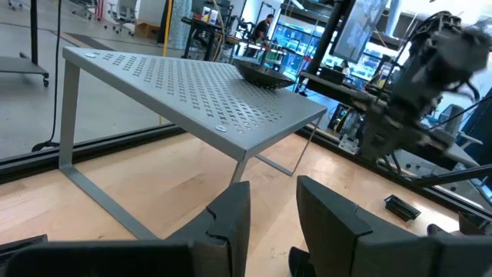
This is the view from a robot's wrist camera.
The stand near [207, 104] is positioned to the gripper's left.
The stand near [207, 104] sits 23.9 cm from the camera.
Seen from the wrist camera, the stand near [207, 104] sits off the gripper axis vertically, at 0.7 cm up.
